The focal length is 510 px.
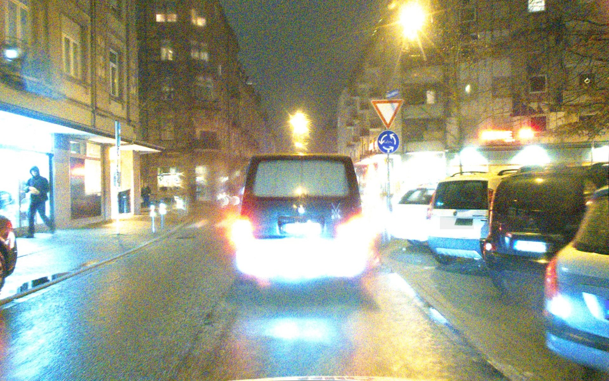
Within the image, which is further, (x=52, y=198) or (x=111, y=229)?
(x=111, y=229)

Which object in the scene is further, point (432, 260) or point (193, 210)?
point (193, 210)

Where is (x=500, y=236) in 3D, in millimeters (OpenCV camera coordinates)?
(2471, 601, 6621)

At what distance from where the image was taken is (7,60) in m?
14.3

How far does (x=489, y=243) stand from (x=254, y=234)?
314 cm

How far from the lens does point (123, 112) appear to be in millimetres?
23565

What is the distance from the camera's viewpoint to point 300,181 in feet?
23.2

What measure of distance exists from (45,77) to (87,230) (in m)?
4.94

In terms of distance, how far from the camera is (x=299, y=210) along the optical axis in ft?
22.8

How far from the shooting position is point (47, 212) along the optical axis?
14.5m

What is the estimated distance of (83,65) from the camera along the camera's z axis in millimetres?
19412

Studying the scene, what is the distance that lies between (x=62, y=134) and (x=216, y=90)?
3284 cm

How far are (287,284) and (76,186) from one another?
12.9 m

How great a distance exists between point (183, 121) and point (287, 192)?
137 feet

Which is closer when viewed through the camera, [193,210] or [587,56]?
[587,56]

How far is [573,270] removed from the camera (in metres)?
3.64

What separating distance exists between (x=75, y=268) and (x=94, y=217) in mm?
10749

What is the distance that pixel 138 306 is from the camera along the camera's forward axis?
6.51 metres

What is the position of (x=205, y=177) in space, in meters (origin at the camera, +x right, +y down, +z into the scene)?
(-9.78, -0.93, 48.25)

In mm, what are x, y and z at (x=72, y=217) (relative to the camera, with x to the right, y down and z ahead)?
(-8165, 985, 17662)

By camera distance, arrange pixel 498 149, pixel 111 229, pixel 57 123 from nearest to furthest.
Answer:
pixel 57 123 → pixel 111 229 → pixel 498 149

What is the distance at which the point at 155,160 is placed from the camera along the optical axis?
153ft

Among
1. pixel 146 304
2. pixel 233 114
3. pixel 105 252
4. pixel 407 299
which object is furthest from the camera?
pixel 233 114
